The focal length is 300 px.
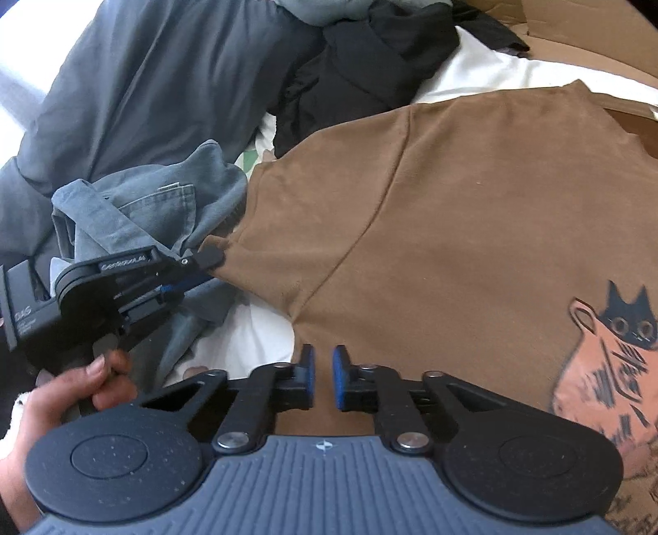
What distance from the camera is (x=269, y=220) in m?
0.312

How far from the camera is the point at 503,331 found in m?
0.156

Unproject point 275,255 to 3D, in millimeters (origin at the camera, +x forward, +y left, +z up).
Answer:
(275, 45, 17)

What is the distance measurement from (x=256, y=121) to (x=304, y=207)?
267mm

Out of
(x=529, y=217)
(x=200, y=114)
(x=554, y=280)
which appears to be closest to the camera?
(x=554, y=280)

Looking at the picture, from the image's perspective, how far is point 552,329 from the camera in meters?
0.138

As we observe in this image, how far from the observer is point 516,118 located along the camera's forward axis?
0.700 ft

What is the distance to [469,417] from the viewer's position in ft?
0.206

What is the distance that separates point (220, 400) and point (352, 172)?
0.245m

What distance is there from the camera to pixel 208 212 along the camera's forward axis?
35.5 cm

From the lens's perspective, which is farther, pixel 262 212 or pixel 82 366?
pixel 262 212

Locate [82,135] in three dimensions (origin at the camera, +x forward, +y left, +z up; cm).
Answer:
(35.4, 41.3, 23.7)

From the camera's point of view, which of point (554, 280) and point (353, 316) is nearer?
point (554, 280)

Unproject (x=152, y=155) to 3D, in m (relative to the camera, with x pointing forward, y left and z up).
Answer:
(0.422, 0.288, 0.199)

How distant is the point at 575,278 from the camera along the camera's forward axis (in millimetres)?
142

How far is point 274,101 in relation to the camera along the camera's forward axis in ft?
1.337

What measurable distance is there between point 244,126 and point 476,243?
0.419 metres

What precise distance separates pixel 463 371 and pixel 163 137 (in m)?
0.517

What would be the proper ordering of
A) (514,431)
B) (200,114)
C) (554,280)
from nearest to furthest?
1. (514,431)
2. (554,280)
3. (200,114)

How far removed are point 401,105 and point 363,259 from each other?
0.186 metres

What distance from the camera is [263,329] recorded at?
0.260 meters

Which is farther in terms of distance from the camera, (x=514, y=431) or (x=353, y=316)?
(x=353, y=316)

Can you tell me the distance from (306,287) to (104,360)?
173mm
